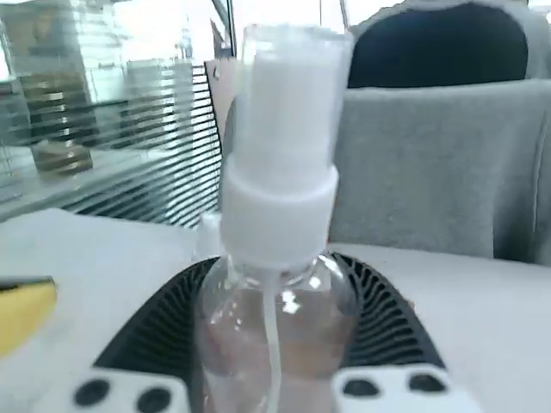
I'd like to know which is nearer the camera: the spot at pixel x=452, y=136 or the held bottle at x=275, y=318.
[1] the held bottle at x=275, y=318
[2] the spot at pixel x=452, y=136
1
Which is at less depth: the spot at pixel x=318, y=321 or the spot at pixel x=502, y=286?
[1] the spot at pixel x=502, y=286
[2] the spot at pixel x=318, y=321
2
In this picture, how far from the camera is the spot at pixel x=366, y=219?
[1] 19 in
[2] 29 in
[3] 44 in
[4] 12 in
1
